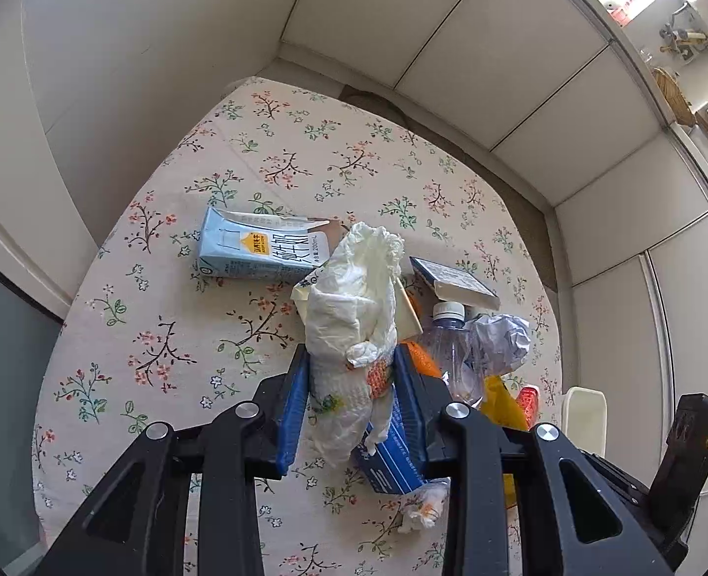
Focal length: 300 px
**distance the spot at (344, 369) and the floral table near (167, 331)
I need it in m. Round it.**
~0.17 m

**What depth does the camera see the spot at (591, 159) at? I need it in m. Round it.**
~0.78 m

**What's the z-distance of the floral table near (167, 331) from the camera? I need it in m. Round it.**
~0.20 m

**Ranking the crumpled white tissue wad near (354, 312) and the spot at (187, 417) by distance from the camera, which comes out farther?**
The spot at (187, 417)

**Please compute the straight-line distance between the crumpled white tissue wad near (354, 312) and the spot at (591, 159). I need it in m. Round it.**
~1.20 m

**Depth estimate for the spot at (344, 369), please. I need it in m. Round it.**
~0.10 m

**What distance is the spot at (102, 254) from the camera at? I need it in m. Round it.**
~0.19 m

